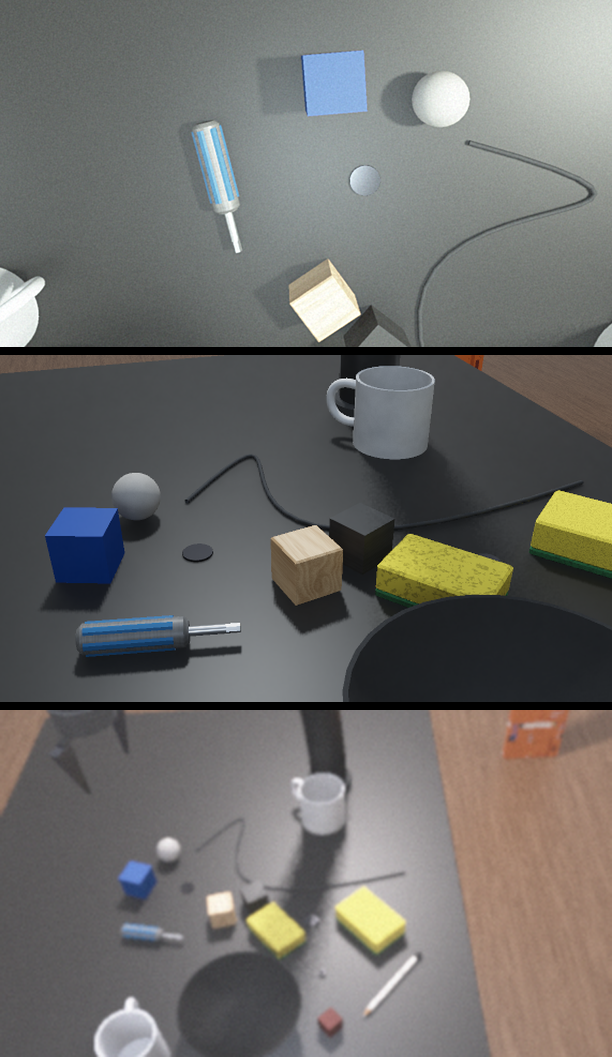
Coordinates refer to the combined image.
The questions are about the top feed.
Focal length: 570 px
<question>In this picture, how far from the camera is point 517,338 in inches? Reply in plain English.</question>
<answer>About 19.8 inches.</answer>
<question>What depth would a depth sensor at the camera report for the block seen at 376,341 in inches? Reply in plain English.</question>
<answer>18.0 inches.</answer>
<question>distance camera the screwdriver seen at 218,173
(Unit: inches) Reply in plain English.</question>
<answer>About 17.3 inches from the camera.</answer>
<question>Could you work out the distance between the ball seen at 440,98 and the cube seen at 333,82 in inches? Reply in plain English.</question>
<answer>Roughly 3.1 inches in a straight line.</answer>
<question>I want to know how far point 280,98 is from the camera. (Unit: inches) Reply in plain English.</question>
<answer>Close to 17.8 inches.</answer>
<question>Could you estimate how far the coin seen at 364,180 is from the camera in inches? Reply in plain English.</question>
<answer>The depth is 18.4 inches.</answer>
